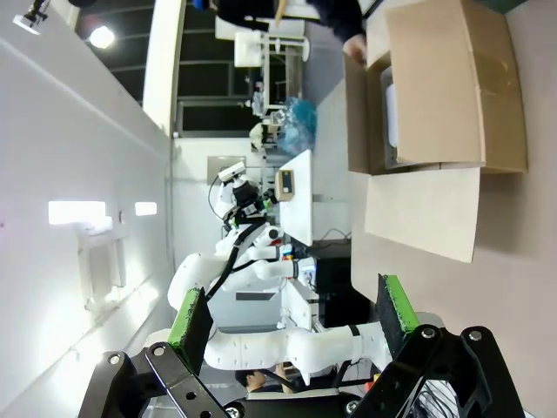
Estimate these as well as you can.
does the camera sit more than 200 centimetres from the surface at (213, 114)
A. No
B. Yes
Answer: B
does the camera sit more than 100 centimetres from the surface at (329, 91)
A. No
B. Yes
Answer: B
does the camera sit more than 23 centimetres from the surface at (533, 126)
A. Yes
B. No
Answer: A
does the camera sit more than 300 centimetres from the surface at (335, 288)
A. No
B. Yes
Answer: A
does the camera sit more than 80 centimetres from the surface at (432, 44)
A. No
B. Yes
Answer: A
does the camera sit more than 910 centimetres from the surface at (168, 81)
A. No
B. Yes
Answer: A
